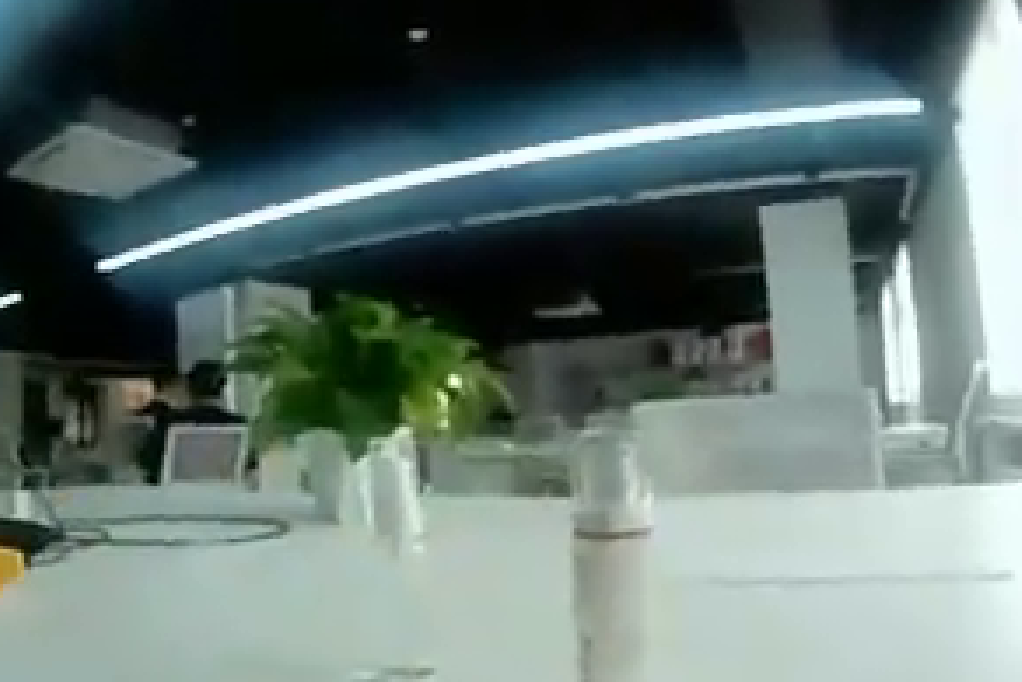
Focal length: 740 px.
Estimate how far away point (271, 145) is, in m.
3.77
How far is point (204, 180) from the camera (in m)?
4.03
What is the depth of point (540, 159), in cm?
427.4
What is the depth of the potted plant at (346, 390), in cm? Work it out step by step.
Physical span: about 27.0 cm
Endpoints: (277, 443), (436, 323)
Span in the image = sqrt((436 - 277)^2 + (443 - 323)^2) = 199 px
Distance = focal length * physical span / span in the image = 740 * 27.0 / 199 = 100.4 cm
